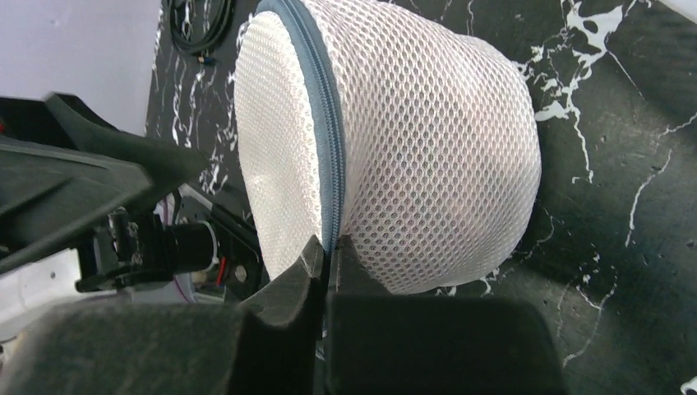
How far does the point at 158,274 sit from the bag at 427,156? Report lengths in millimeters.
342 millimeters
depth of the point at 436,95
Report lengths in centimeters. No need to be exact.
14 centimeters
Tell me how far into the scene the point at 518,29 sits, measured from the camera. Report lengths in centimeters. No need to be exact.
23 centimeters
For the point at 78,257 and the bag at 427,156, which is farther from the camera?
The point at 78,257
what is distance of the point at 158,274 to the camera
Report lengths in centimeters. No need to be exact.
37 centimeters
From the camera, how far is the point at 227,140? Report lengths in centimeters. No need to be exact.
45 centimeters
